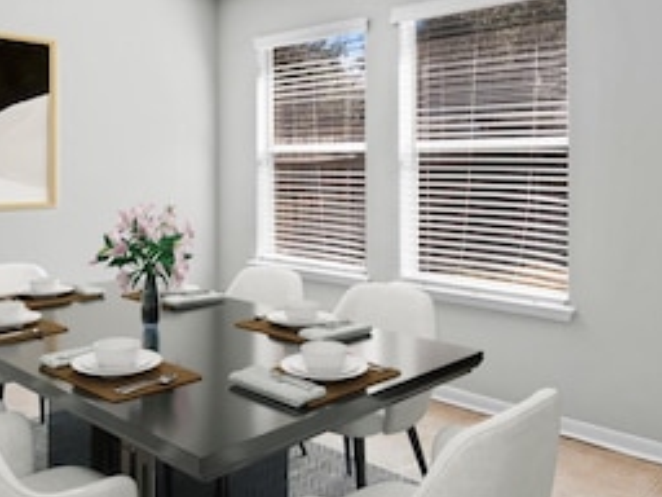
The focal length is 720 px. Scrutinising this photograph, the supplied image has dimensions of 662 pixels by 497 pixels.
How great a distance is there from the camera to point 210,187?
17.7ft

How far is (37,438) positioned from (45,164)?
1.75 metres

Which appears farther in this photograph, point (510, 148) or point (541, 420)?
point (510, 148)

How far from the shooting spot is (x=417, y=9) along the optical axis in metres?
4.05

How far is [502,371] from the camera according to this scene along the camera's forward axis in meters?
3.96

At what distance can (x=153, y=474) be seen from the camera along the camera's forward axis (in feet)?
6.96

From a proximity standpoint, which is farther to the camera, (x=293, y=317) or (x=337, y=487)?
(x=337, y=487)

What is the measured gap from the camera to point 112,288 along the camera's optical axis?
432 cm

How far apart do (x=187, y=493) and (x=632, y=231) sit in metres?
2.34

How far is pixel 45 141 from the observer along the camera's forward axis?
4304mm

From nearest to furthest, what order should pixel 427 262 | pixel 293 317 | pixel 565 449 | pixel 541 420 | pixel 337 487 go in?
pixel 541 420 → pixel 293 317 → pixel 337 487 → pixel 565 449 → pixel 427 262

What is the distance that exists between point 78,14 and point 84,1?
96 millimetres

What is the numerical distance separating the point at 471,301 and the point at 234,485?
2172 millimetres

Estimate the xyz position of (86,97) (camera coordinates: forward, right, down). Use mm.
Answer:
(4501, -1609, -997)

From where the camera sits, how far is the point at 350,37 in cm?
451

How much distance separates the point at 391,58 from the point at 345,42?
0.44m

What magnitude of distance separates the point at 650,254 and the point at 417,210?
4.30 ft

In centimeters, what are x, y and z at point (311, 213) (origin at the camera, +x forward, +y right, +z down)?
(493, -15, -26)

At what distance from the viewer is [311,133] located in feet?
15.9

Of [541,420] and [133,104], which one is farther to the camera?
[133,104]

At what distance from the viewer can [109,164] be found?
15.4 ft

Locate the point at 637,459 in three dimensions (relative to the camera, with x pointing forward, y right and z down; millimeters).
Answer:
(3515, 1342, 908)

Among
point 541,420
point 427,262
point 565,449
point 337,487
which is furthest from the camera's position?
point 427,262
